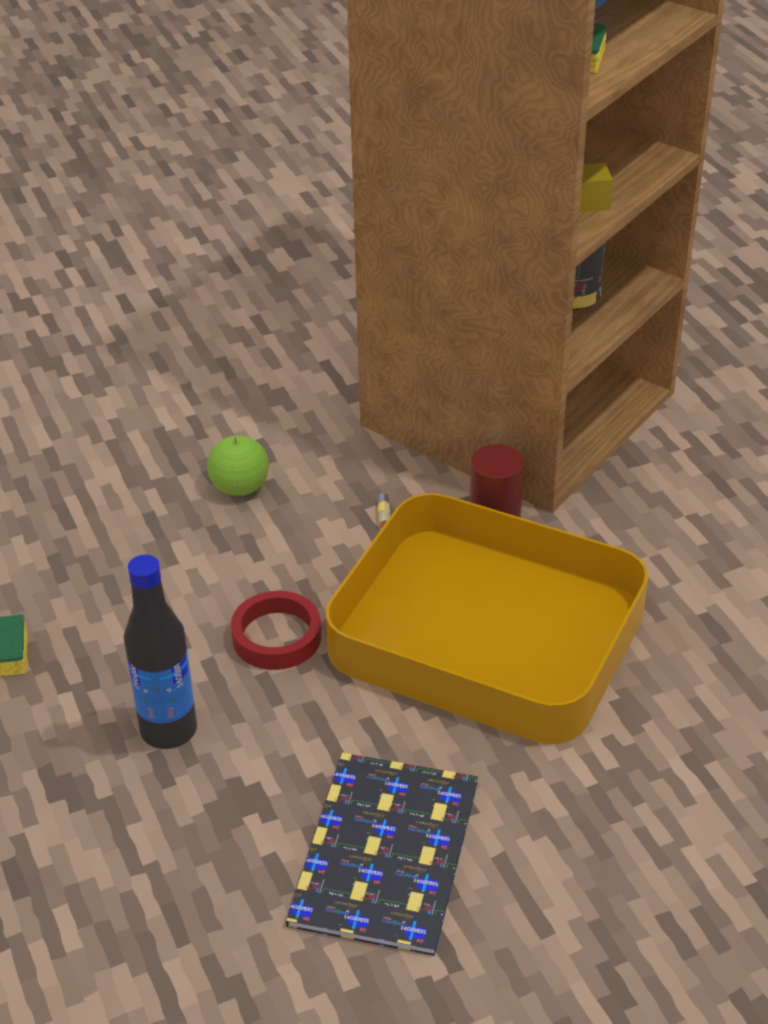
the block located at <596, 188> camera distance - 1.77 m.
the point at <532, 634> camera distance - 1.79 m.
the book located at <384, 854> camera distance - 1.56 m.
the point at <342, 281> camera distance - 2.32 m.
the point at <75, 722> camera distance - 1.70 m.
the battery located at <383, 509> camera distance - 1.93 m.
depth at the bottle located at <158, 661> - 1.59 m.
